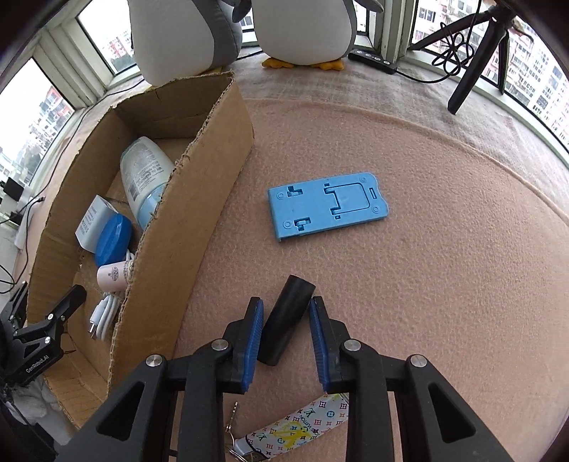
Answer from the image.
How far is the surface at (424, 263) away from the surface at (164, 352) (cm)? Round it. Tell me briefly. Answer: Measured point to point, the surface at (424, 263) and the surface at (164, 352) are 17 centimeters apart.
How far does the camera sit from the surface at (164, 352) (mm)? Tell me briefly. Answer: The estimated depth of the surface at (164, 352) from the camera is 107 millimeters.
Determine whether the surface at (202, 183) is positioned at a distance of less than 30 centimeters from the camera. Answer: yes
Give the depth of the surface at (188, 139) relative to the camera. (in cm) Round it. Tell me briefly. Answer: In camera coordinates, the surface at (188, 139) has a depth of 17 centimeters.
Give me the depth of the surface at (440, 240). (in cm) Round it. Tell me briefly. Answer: The depth of the surface at (440, 240) is 12 centimeters.
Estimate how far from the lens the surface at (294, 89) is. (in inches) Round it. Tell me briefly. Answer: The range from the camera to the surface at (294, 89) is 8 inches.
